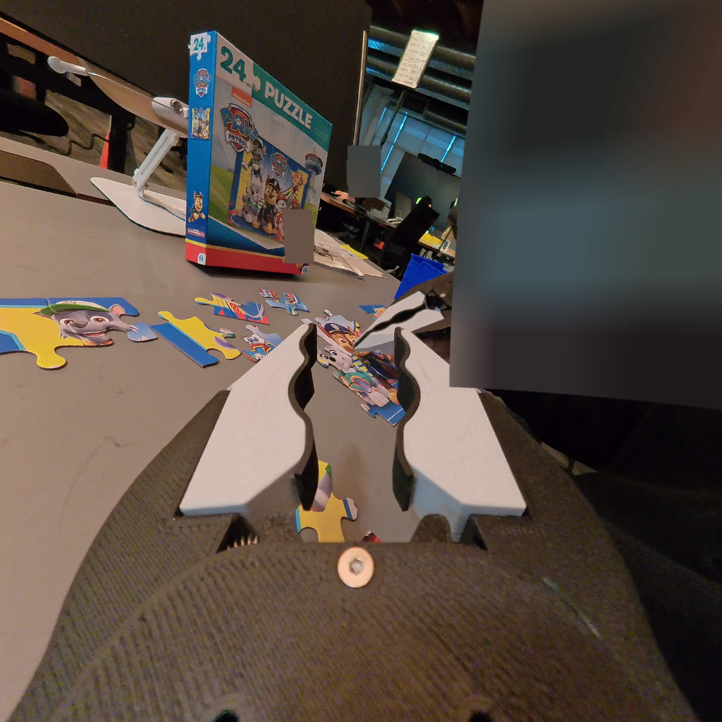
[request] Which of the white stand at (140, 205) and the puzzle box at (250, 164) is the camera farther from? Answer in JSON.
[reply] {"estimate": "white stand"}
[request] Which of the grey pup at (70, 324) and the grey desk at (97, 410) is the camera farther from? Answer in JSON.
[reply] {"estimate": "grey pup"}
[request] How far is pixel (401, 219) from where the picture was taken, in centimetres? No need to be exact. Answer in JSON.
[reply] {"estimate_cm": 375}
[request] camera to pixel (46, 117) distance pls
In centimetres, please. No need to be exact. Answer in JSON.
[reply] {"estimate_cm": 139}
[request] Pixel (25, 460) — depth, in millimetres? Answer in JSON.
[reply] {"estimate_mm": 135}
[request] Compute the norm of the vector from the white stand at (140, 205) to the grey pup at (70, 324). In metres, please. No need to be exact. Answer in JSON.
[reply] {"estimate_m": 0.31}
